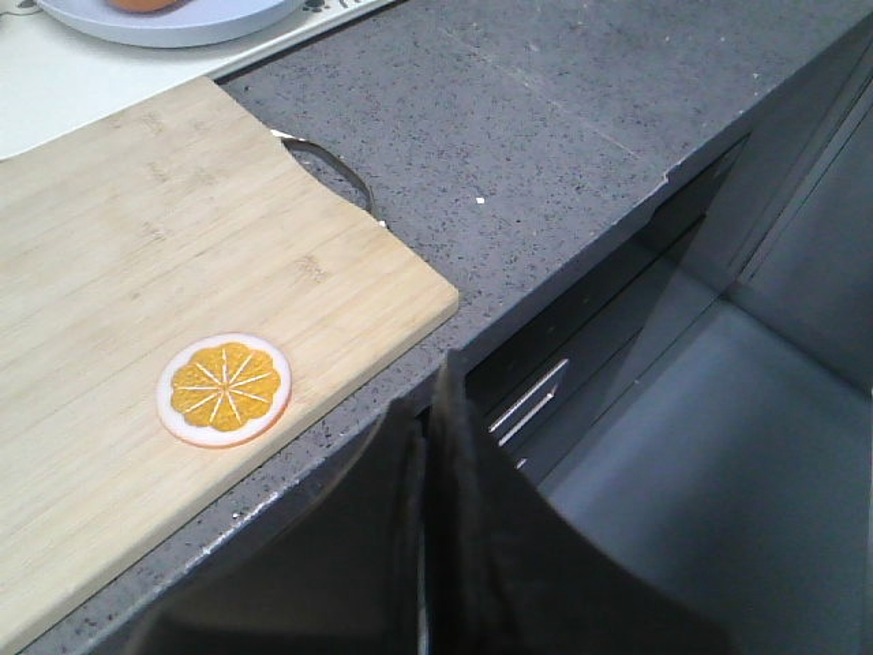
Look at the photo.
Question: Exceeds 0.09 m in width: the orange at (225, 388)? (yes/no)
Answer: no

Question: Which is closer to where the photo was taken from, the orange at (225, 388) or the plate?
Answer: the orange

